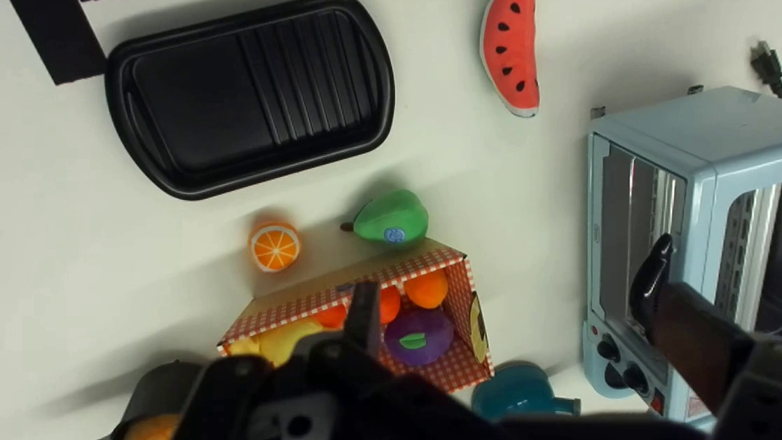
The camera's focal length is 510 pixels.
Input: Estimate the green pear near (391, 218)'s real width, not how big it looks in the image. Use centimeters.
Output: Just about 5.5 cm.
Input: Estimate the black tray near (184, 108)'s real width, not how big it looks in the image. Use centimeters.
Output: Just about 15.3 cm.
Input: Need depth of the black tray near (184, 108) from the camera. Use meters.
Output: Around 0.493 m.
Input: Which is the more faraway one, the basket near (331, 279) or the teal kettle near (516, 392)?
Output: The teal kettle lies farther out.
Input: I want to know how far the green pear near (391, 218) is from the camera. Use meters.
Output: 0.542 m.
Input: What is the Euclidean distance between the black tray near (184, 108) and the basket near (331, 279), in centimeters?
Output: Estimated: 23.0 cm.
